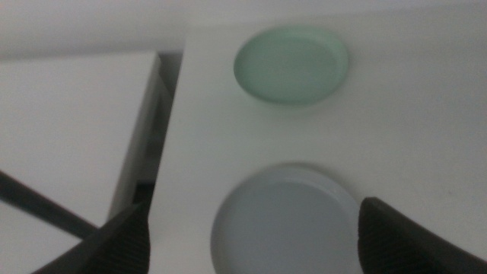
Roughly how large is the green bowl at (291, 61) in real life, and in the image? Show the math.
True size ≈ 17.9 cm
Edges: (233, 65), (347, 65)
Size in the image = 347 − 233 = 114 px
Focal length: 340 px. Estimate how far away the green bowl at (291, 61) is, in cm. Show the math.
Distance = focal length × true size ÷ size in the image = 340 × 17.9 ÷ 114 = 53.4 cm
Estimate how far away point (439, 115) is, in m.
0.470
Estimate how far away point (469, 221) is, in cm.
39.3
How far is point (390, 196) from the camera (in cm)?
42.4
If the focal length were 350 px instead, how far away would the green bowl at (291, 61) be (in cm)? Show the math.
Distance = focal length × true size ÷ size in the image = 350 × 17.9 ÷ 114 = 55.0 cm
